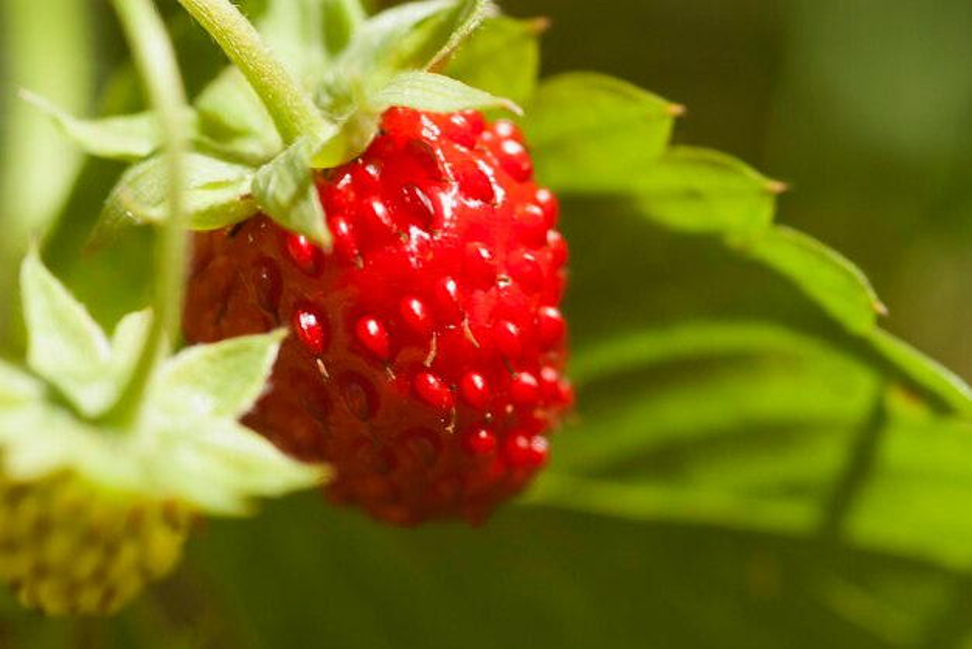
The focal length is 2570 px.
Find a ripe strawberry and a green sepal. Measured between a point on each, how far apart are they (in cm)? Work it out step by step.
Ripe strawberry: pixel (406, 320), depth ≈ 8.1 cm
Green sepal: pixel (64, 340), depth ≈ 7.5 cm
Offset across the image ≈ 1.0 cm
Depth offset = 8.1 − 7.5 = 0.6 cm
Total distance = √(offset across the image² + depth offset²) = √(1.0² + 0.6²) = 1.2 cm
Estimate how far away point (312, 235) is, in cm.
7.7
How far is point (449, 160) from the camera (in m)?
0.082
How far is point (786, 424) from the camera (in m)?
0.101
